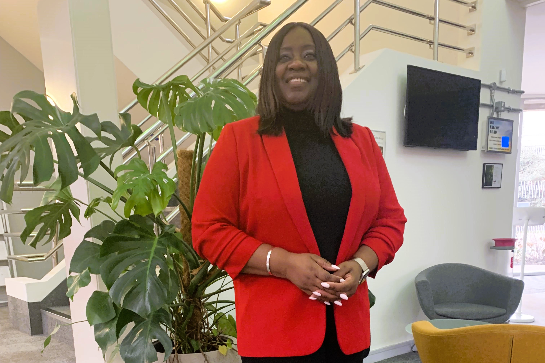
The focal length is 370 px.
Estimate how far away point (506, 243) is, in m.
3.637
